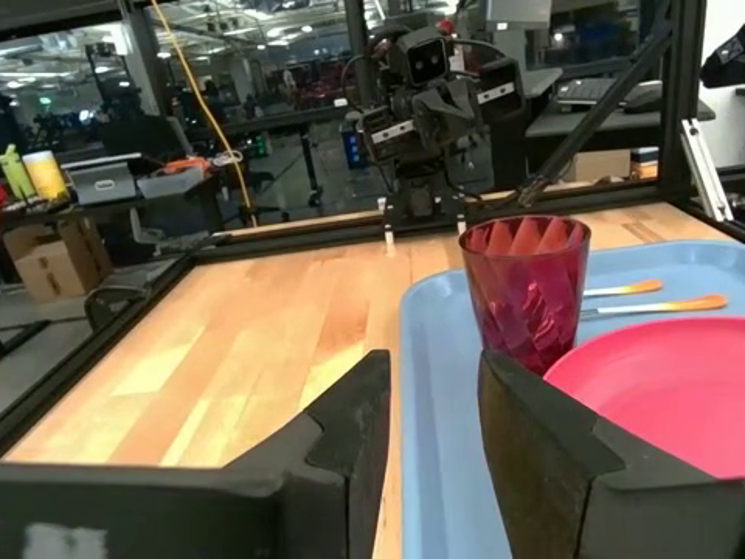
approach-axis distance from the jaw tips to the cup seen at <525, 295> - 22.5 cm.
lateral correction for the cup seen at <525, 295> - Right.
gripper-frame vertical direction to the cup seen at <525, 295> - Down.
